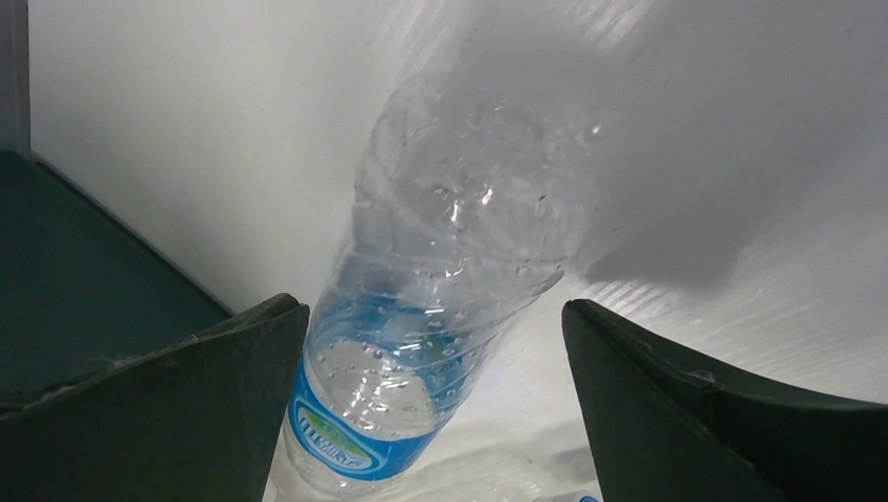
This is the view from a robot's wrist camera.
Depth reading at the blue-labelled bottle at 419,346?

6.1 in

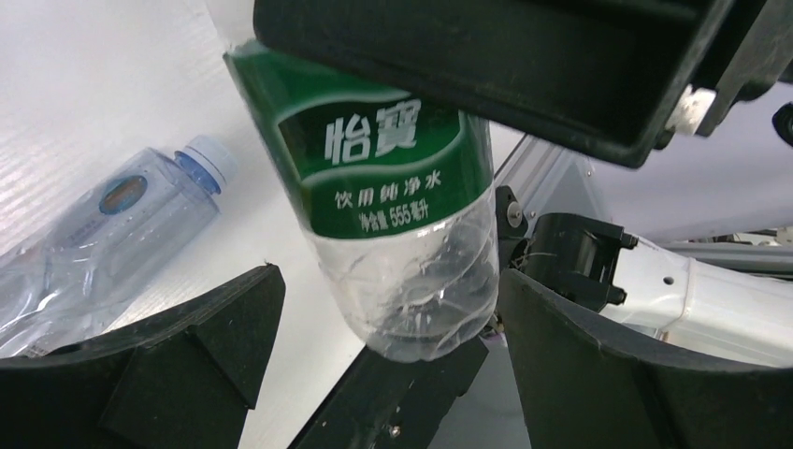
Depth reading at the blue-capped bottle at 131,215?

9.5 in

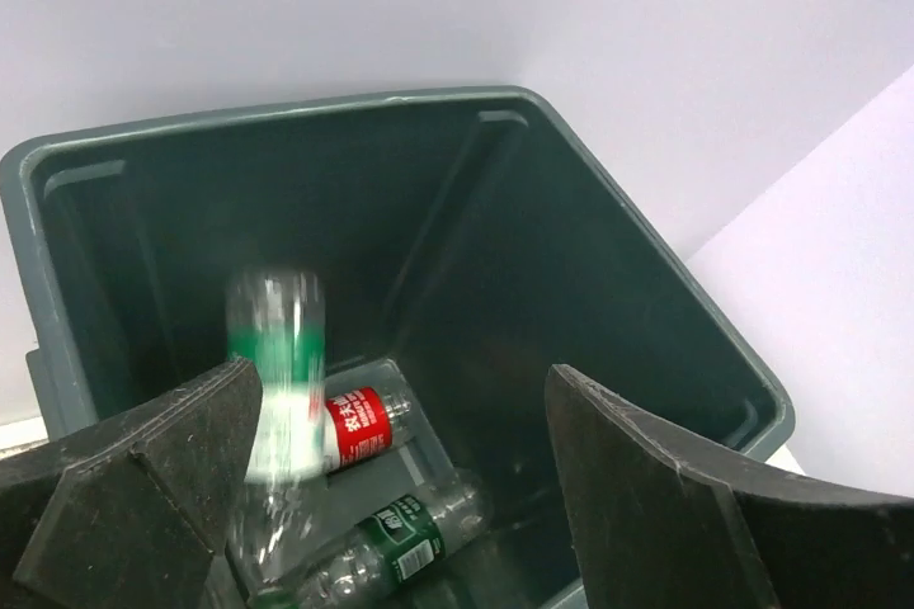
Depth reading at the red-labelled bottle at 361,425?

20.9 in

